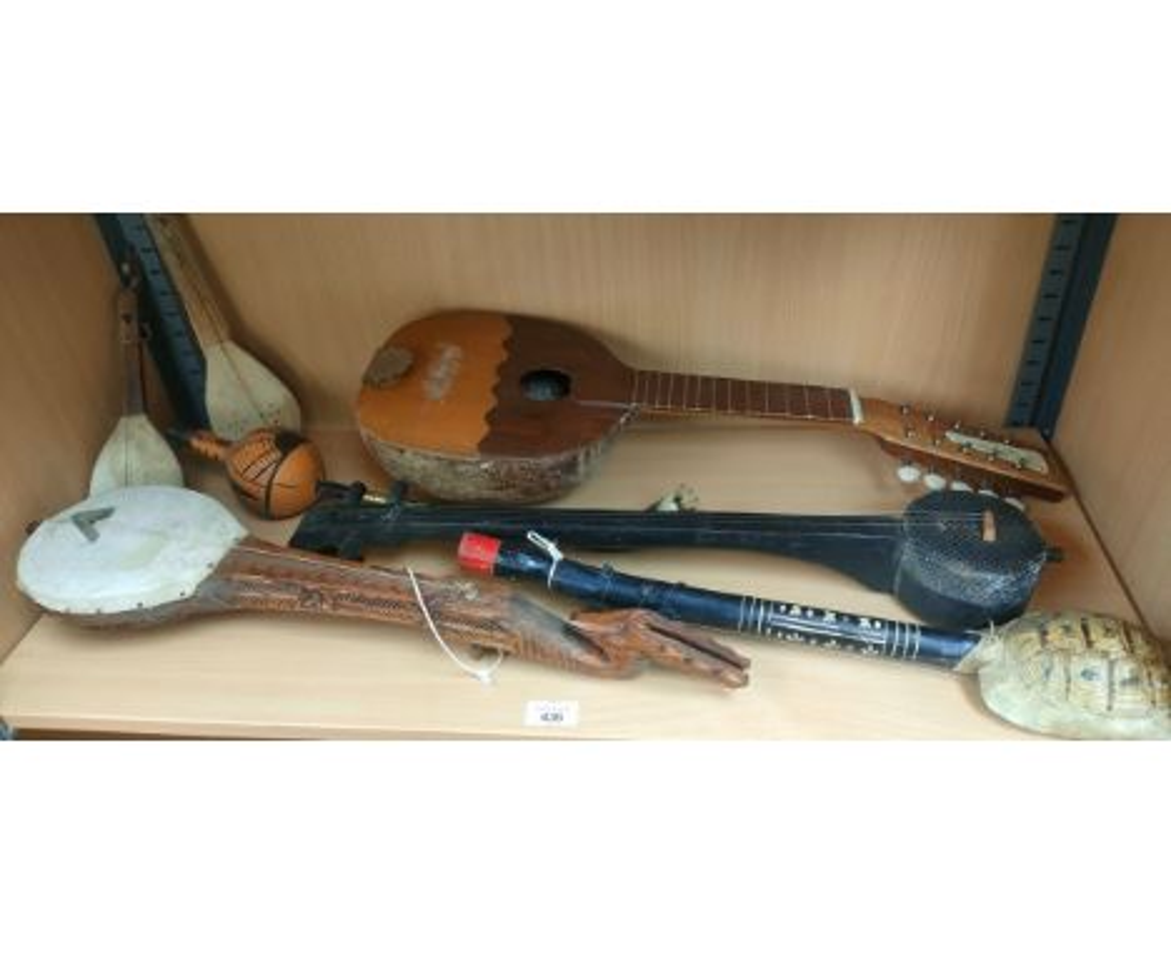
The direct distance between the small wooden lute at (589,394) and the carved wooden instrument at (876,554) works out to 0.288 metres.
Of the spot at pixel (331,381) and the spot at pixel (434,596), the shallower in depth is the spot at pixel (434,596).
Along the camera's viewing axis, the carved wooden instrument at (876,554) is 1.031 metres out.
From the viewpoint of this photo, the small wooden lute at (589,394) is 1.123 metres away.
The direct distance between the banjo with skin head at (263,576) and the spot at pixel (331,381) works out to 0.287 metres.
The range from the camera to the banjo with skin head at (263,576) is 1.033 metres.
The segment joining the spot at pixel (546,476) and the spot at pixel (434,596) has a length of 0.155 metres.
